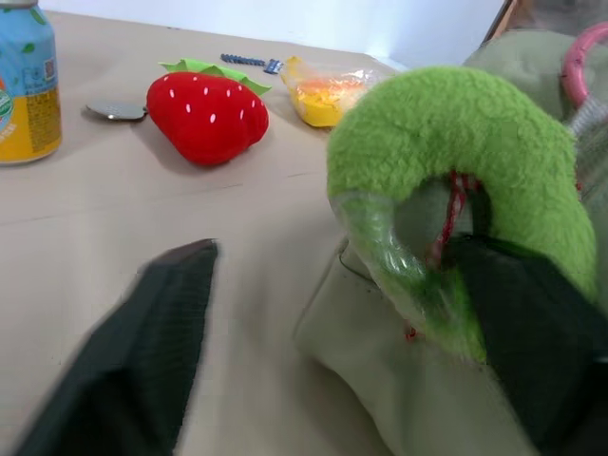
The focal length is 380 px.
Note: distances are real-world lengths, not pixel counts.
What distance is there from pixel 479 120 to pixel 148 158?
24.5 centimetres

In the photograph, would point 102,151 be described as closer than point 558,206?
No

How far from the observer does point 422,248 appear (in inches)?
4.20

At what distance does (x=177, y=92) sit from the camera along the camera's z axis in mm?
262

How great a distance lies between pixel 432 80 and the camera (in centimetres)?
8.7

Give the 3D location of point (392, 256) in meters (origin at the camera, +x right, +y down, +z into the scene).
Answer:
(0.023, 0.008, 0.099)

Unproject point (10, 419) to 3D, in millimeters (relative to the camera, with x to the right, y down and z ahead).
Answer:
(-101, 66, 127)

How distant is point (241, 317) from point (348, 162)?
0.397 ft

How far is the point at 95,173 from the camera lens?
0.24 metres

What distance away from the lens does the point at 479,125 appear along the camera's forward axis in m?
0.09

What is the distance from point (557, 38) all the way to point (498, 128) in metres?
0.05

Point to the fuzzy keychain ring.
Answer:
[447, 161]

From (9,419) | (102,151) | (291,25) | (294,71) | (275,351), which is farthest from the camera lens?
(291,25)

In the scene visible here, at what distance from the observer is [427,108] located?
87 millimetres

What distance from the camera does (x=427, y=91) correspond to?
87mm

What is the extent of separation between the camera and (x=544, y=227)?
0.09 m

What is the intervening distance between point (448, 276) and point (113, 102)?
314mm

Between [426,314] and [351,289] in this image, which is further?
[351,289]
